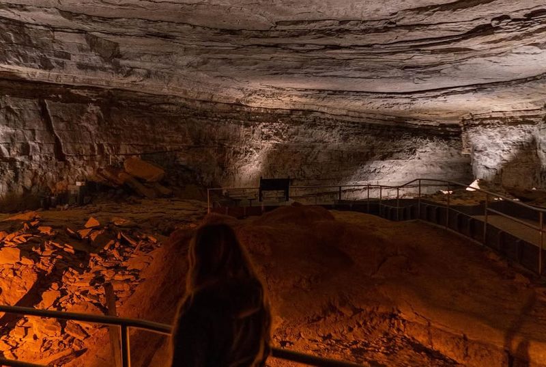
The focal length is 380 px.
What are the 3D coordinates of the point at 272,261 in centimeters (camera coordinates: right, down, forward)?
(-1, 139, 689)

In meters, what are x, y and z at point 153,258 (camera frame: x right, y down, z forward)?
(-2.56, 1.61, 8.25)

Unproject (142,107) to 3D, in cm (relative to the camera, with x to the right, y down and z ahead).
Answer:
(-529, -307, 1556)

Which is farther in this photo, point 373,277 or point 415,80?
point 415,80

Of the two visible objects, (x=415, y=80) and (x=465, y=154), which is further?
(x=465, y=154)

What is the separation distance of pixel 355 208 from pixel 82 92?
10.7m

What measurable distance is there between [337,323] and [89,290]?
5.32 m

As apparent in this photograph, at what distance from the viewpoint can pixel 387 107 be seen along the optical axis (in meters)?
17.2

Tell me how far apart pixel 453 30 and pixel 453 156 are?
15.4m

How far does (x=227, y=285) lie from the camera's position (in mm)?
1762

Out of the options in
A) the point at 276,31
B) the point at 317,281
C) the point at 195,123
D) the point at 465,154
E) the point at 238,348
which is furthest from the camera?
the point at 465,154

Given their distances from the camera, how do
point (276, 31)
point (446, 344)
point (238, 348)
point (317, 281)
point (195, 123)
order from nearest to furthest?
point (238, 348)
point (446, 344)
point (317, 281)
point (276, 31)
point (195, 123)

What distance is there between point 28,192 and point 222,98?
25.8ft

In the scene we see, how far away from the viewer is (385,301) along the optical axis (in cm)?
607

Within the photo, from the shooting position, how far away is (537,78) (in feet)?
40.1

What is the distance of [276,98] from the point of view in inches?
633

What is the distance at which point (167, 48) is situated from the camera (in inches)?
408

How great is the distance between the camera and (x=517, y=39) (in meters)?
8.97

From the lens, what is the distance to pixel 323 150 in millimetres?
19984

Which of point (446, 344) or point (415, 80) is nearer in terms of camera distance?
point (446, 344)

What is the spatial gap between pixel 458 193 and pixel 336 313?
1355cm

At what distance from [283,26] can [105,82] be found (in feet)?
25.7

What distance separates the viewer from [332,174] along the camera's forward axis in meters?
21.1
